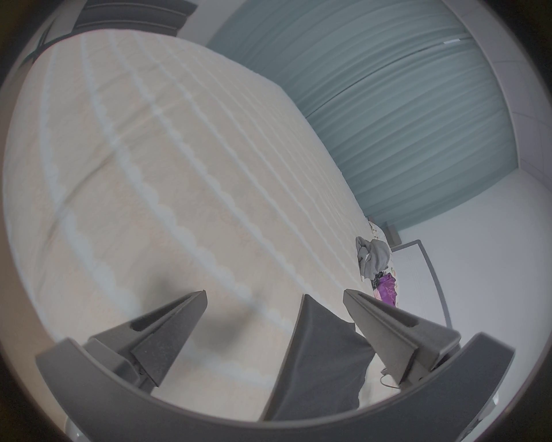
For this image, is the camera closer to the surface at (209, 227) or not, when compared with the surface at (288, 176)? -> yes
For this image, is the camera closer to the surface at (148, 252) or not, when compared with the surface at (276, 314)? -> yes
For this image, is the camera closer to the surface at (406, 220) or not, when compared with the surface at (286, 351)? -> no
the depth at the surface at (385, 143)? Measure in cm. Tell me briefly. -> Around 113.9 cm.
